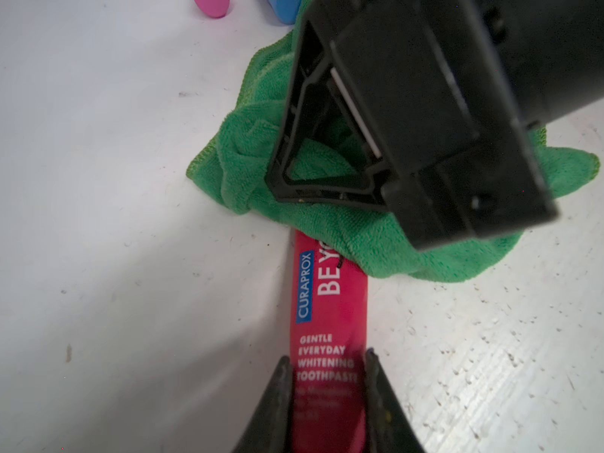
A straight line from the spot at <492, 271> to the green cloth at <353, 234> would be 86 millimeters long.
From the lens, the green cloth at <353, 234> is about 105 millimeters away.
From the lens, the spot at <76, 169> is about 179 millimeters away.
